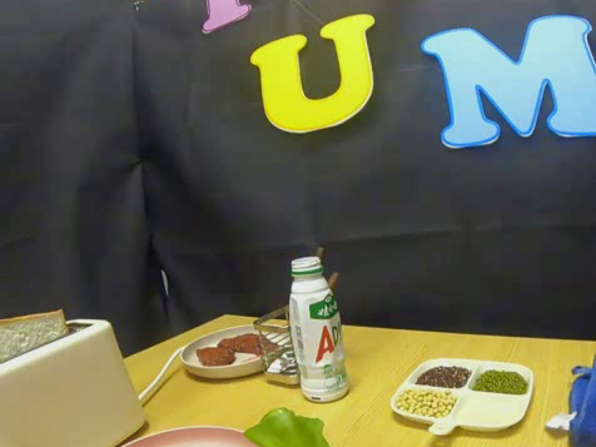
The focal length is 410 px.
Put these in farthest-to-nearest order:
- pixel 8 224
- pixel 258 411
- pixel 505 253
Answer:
pixel 8 224 > pixel 505 253 > pixel 258 411

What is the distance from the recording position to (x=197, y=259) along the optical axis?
1.049 metres

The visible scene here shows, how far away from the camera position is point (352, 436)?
364 mm

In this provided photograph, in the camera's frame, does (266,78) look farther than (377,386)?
Yes

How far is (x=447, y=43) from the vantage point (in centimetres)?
68.5

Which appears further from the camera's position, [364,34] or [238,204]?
[238,204]

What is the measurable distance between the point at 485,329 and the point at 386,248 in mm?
258

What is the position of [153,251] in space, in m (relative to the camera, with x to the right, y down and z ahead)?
(-0.425, 0.076, 1.157)

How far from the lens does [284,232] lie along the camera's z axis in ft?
2.930

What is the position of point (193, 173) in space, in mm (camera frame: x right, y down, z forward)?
(-268, -157, 1038)

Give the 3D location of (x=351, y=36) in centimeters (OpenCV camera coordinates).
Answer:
(10.0, -47.4, 80.2)

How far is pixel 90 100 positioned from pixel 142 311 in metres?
0.747

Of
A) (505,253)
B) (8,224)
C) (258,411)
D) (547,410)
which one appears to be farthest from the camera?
(8,224)

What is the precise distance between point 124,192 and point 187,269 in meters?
0.335

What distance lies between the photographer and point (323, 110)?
33.10 inches

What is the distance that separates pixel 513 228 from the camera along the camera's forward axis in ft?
2.094

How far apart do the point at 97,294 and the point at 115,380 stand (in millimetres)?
697

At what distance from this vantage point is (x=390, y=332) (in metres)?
0.696

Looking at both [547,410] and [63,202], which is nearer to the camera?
[547,410]

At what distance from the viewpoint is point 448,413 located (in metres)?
0.349

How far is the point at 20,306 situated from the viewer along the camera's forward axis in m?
0.859

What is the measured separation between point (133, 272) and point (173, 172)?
34.3cm

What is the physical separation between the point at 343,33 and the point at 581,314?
31.30 inches
